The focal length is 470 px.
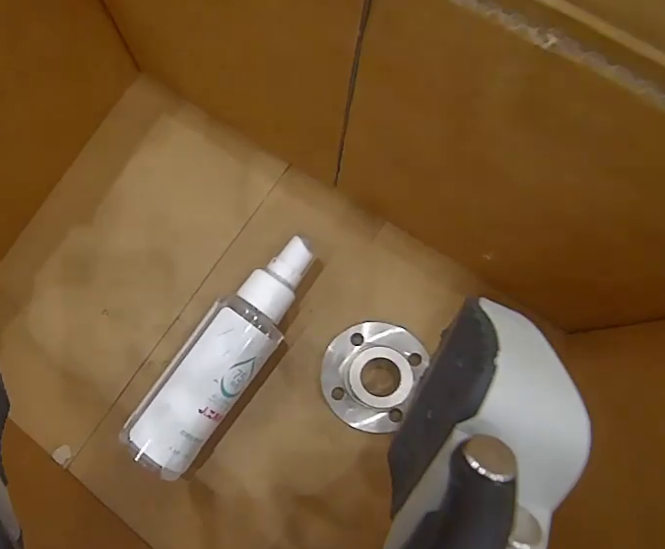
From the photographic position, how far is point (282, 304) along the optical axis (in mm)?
240

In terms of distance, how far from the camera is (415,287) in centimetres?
26.8

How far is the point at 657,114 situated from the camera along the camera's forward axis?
0.428ft

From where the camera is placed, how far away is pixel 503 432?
0.088 metres

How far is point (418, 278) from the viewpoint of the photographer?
269mm

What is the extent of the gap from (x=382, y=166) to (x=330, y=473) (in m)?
0.156

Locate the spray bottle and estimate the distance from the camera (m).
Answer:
[216,379], 0.220 m

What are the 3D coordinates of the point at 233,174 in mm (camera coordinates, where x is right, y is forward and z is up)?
(-60, 278, 58)

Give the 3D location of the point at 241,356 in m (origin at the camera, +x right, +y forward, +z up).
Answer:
(-0.045, 0.224, -0.040)

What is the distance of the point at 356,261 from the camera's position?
270mm

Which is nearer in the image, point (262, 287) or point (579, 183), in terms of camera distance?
point (579, 183)

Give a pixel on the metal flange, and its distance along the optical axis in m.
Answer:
(375, 376), 0.246 m

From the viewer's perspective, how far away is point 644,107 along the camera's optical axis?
0.430ft

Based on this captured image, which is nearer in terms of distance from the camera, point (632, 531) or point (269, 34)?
point (632, 531)

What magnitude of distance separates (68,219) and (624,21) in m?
0.271

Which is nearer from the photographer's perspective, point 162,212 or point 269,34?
point 269,34

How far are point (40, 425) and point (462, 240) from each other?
0.822ft

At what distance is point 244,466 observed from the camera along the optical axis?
0.244 meters

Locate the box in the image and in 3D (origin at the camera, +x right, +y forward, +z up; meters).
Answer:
[492,127], at (0.048, 0.166, 0.046)

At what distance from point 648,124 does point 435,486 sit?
10.7 centimetres
